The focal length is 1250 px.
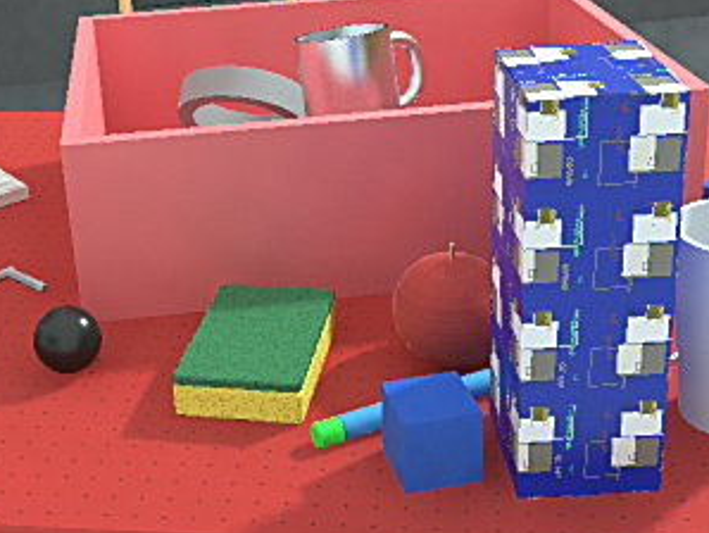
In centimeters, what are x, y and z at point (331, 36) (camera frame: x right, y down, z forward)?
(-1.6, -16.3, 87.6)

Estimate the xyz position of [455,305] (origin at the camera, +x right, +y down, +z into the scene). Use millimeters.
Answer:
(55, 21, 687)

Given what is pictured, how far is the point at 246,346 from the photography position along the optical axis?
0.70 m

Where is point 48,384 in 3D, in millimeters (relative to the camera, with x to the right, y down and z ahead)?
(-177, 68, 716)

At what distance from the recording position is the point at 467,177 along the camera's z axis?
77.9 centimetres

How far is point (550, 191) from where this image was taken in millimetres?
542

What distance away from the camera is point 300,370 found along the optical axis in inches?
26.54

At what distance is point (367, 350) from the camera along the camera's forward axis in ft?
2.43

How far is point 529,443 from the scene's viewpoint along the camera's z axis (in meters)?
0.60

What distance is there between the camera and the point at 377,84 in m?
0.83

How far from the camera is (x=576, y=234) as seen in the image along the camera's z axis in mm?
552

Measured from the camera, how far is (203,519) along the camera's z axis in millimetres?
603

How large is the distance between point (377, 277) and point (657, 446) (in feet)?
0.81
